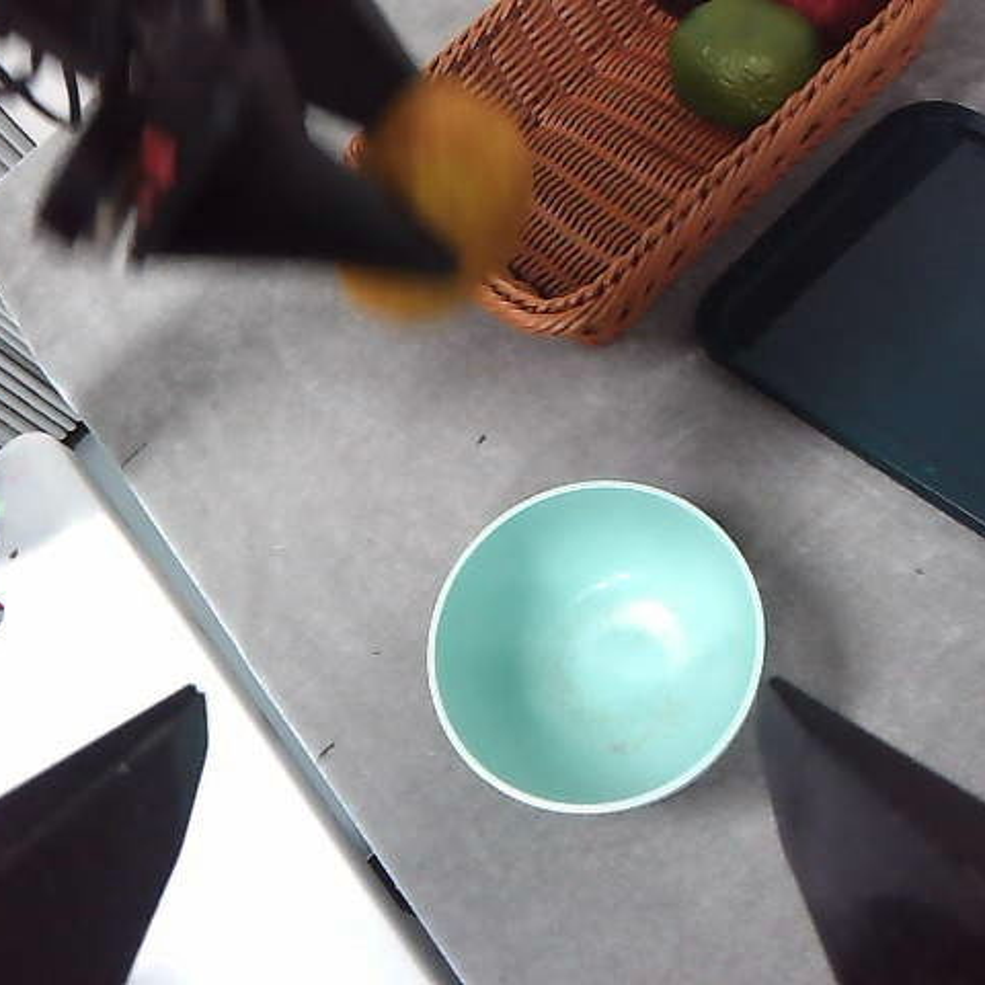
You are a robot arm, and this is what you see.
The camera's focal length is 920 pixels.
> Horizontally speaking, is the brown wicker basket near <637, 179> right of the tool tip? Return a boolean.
True
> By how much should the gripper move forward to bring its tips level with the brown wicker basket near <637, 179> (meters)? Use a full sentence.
The fingertips would come level with the brown wicker basket near <637, 179> after a forward move of 0.393 meters.
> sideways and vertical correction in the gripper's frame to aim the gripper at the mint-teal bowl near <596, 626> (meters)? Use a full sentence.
To center the mint-teal bowl near <596, 626> on the tool axis, the gripper moves 0.046 meters to the right and 0.117 meters down.
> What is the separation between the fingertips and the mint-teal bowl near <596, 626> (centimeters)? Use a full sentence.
The distance from the fingertips to the mint-teal bowl near <596, 626> is 25.9 centimeters.
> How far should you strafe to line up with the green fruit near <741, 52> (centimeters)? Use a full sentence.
To line the gripper up with the green fruit near <741, 52>, it needs to move 11.5 centimeters to the right.
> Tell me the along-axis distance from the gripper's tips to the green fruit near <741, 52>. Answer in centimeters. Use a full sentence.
Measured along the approach axis, the fingertips are short of the green fruit near <741, 52> by 35.1 centimeters.
